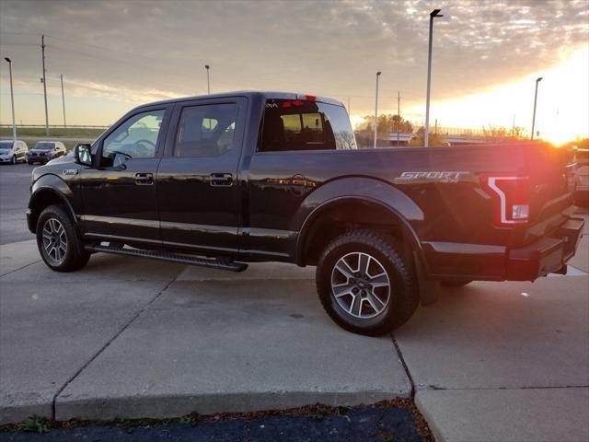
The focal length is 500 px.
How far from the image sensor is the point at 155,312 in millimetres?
4625

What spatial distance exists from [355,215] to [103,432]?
2425mm

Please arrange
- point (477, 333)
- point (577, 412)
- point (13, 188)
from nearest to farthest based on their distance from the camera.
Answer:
point (577, 412) → point (477, 333) → point (13, 188)

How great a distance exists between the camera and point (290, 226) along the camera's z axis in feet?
14.2

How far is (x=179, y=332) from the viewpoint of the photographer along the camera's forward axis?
4.12m

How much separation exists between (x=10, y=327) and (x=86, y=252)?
6.14ft

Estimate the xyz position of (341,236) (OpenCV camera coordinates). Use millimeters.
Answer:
(395, 127, 4148)

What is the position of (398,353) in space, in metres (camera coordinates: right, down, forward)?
(0.79, 1.00, 3.75)

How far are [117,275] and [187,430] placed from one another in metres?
3.41

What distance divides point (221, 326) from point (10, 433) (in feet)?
5.69

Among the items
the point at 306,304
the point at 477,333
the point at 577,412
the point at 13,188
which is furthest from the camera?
the point at 13,188

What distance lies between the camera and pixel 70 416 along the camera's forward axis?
3.06 meters

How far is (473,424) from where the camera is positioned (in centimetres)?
280

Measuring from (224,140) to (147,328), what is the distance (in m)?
1.85

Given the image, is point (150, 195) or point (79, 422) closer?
point (79, 422)

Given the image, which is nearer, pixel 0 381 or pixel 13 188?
pixel 0 381

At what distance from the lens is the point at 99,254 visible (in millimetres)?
7156

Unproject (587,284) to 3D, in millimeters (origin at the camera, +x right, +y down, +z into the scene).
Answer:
(3202, 699, 5434)

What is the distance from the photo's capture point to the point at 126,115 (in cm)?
551

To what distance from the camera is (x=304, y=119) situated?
5.18m

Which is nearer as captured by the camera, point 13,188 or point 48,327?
point 48,327

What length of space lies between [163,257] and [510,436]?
11.9 feet

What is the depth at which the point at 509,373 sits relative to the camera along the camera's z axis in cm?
343
